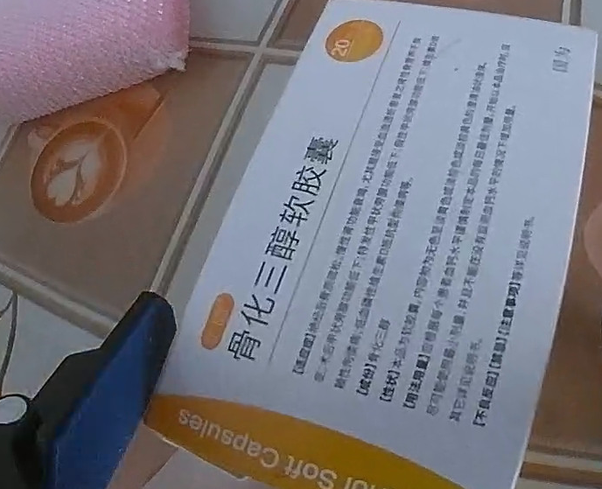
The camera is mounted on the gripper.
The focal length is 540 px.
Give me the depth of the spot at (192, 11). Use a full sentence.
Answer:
The camera is separated from the spot at (192, 11) by 20.0 cm.
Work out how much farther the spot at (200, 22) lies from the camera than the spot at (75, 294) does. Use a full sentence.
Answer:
The spot at (200, 22) is more remote from the camera than the spot at (75, 294) by 3.1 cm.
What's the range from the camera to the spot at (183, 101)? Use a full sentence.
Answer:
The photo places the spot at (183, 101) at a depth of 18.2 cm.
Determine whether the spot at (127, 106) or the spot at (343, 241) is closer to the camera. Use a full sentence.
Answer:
Of the spot at (343, 241) and the spot at (127, 106), the one nearer the lens is the spot at (343, 241).
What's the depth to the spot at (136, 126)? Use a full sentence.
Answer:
The spot at (136, 126) appears at a camera distance of 18.4 cm.
